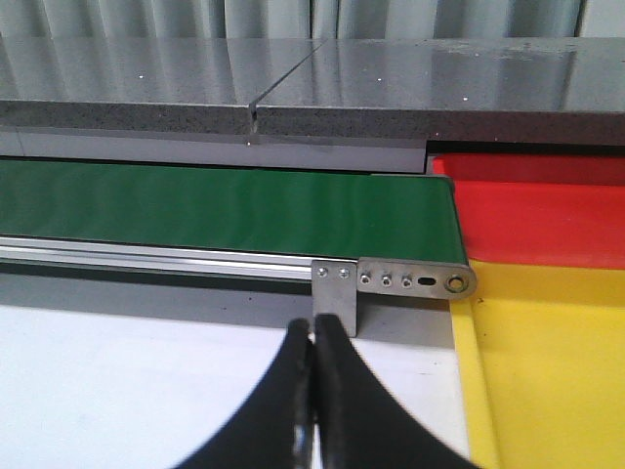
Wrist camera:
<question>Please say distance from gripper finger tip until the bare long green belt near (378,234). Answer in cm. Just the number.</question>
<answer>25.8</answer>
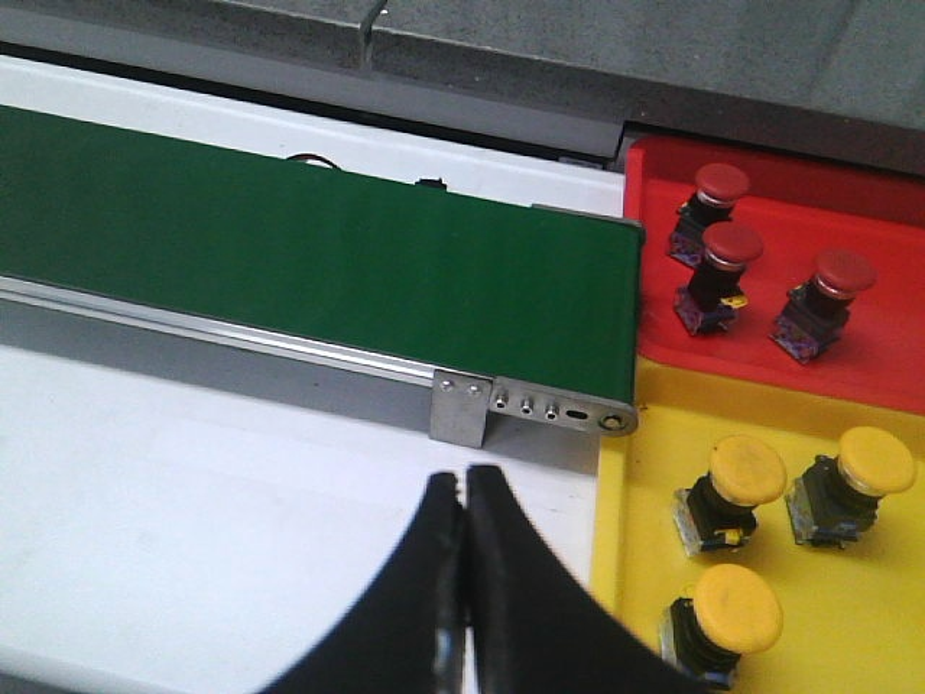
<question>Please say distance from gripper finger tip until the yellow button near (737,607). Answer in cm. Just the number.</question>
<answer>24.1</answer>
